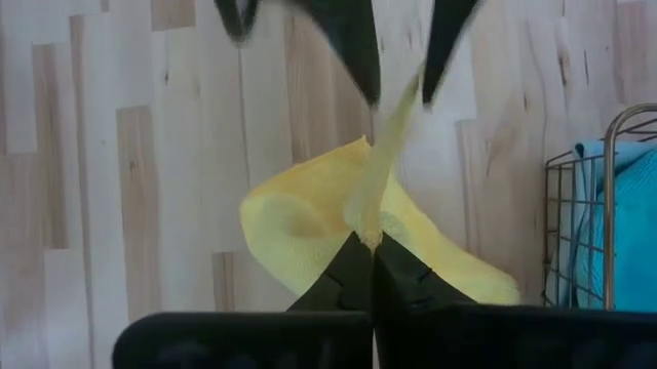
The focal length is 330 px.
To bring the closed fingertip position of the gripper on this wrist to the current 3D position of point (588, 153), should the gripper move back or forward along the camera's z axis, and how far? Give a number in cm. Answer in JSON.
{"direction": "forward", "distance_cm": 11.3}

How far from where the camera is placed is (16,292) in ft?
1.108

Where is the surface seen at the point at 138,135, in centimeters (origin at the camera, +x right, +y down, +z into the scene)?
(-19.2, -5.1, 33.1)

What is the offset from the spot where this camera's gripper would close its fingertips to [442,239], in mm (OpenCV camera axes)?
(91, 29, 190)

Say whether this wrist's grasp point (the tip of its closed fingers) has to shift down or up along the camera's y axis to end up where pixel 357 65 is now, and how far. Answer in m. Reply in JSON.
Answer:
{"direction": "up", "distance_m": 0.076}

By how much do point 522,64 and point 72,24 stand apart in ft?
1.464

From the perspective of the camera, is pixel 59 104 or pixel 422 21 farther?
pixel 59 104

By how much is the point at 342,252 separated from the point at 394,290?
0.021 m

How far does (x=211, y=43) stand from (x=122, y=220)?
198 millimetres

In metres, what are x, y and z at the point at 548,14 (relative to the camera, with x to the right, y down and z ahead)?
(0.201, -0.158, 0.303)

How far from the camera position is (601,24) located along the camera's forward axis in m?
0.299

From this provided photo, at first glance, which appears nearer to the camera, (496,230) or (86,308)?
(496,230)

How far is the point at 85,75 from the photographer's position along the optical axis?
13.22 inches

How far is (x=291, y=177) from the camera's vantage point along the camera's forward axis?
12.17 inches

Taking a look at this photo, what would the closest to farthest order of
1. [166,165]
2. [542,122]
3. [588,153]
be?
[588,153] < [542,122] < [166,165]

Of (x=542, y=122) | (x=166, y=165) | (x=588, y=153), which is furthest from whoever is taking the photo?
(x=166, y=165)

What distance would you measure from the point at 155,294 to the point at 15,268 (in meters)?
0.152

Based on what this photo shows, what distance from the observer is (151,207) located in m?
0.328

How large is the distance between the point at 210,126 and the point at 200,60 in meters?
0.066

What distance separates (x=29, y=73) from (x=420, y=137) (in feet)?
1.322

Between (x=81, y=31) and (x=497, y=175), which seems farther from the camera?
(x=81, y=31)

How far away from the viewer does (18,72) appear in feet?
1.120

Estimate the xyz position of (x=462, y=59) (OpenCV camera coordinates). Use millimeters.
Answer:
(123, -118, 308)

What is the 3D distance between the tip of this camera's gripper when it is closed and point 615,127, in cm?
17.2

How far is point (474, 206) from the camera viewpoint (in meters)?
0.305

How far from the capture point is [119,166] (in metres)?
0.332

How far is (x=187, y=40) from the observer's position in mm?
328
